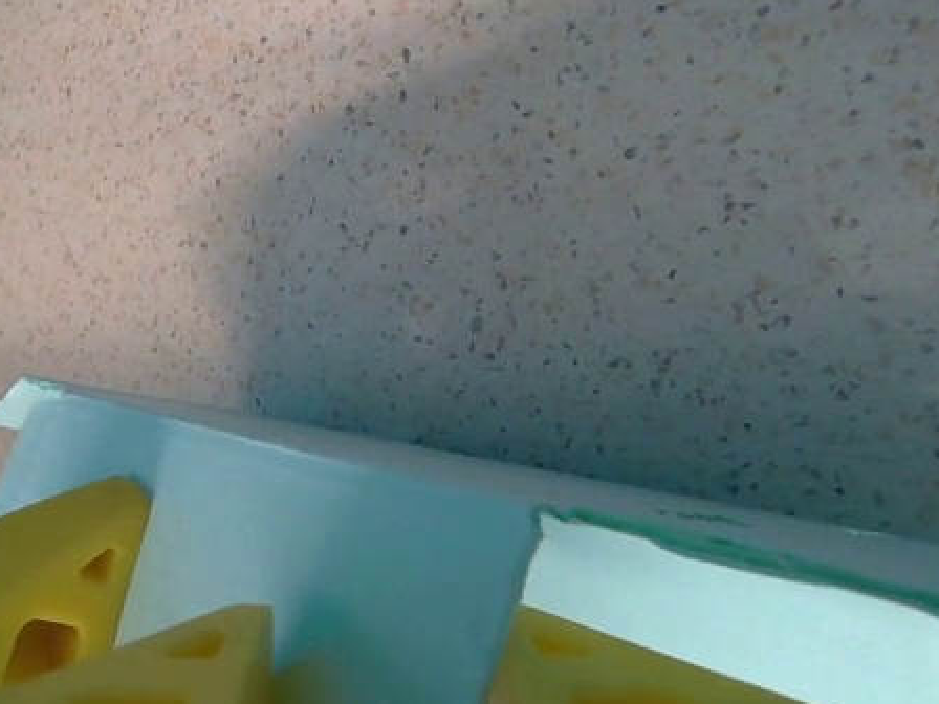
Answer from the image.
<question>How far apart are the jaw tips and the paper box at pixel x=392, y=556 in millimeters? Just the number.</question>
<answer>12</answer>
